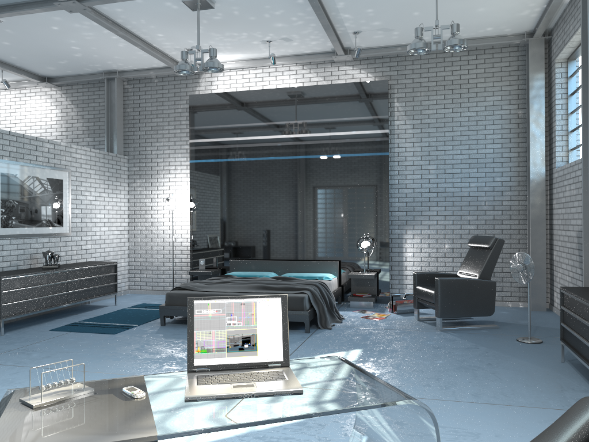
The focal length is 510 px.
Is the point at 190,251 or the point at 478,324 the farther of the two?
the point at 190,251

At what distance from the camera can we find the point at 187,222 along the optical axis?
8998 mm

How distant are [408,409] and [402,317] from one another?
5.14 m

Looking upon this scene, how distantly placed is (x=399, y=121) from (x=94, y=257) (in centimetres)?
540

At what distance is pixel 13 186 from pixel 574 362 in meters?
6.80

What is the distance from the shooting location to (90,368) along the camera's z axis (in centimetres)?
453

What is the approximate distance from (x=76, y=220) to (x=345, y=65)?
16.2ft

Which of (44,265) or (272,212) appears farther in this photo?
(272,212)

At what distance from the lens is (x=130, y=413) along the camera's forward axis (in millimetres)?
1519

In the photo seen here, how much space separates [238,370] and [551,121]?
6906mm

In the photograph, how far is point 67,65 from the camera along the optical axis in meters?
8.75

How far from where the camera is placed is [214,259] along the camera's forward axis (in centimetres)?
870

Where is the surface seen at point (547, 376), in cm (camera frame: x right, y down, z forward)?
(209, 128, 422)

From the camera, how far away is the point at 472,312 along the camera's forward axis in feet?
19.8

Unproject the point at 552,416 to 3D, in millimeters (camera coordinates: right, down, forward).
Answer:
(1693, 1282, 3348)

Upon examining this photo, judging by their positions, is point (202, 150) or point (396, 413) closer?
point (396, 413)

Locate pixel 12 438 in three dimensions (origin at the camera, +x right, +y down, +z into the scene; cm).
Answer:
(-74, 57, 135)

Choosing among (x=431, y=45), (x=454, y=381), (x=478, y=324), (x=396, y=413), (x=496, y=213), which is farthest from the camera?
(x=496, y=213)

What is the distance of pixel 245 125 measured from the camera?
8564 mm

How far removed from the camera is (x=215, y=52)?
6145 mm

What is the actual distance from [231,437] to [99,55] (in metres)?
7.11

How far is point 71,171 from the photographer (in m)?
7.84

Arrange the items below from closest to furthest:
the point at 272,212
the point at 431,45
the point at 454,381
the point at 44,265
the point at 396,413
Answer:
the point at 396,413 < the point at 454,381 < the point at 431,45 < the point at 44,265 < the point at 272,212
